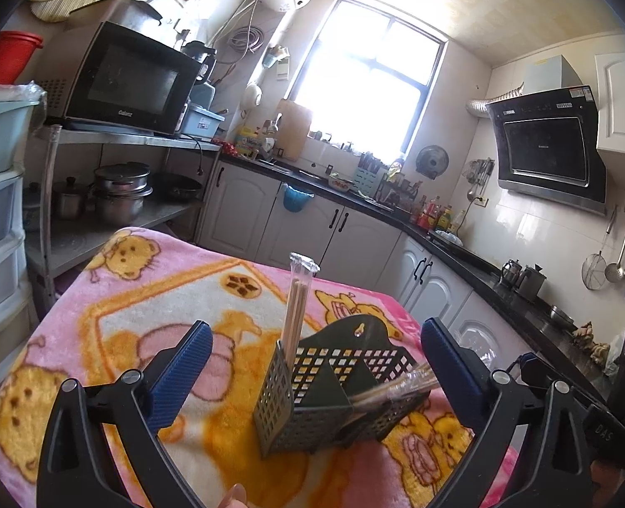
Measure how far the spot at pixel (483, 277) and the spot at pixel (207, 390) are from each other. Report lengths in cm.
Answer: 101.6 cm
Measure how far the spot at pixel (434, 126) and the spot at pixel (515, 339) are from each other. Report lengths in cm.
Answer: 196.5 cm
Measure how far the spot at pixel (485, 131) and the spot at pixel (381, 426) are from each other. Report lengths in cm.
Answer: 242.5 cm
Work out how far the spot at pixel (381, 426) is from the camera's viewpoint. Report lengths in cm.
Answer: 25.9 cm
